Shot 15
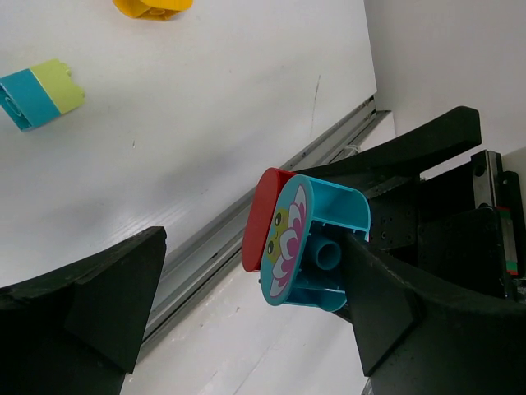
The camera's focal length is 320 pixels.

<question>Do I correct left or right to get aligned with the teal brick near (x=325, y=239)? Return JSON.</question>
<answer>{"value": "right"}</answer>
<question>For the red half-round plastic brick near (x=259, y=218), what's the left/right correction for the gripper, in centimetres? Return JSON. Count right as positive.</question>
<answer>{"right_cm": 0.4}</answer>
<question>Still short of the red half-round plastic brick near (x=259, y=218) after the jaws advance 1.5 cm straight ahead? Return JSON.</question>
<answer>{"value": true}</answer>
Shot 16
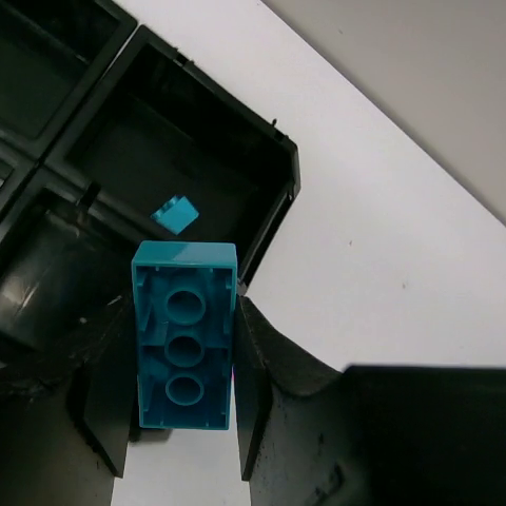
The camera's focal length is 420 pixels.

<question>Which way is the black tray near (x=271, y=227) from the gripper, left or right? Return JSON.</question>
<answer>{"value": "right"}</answer>
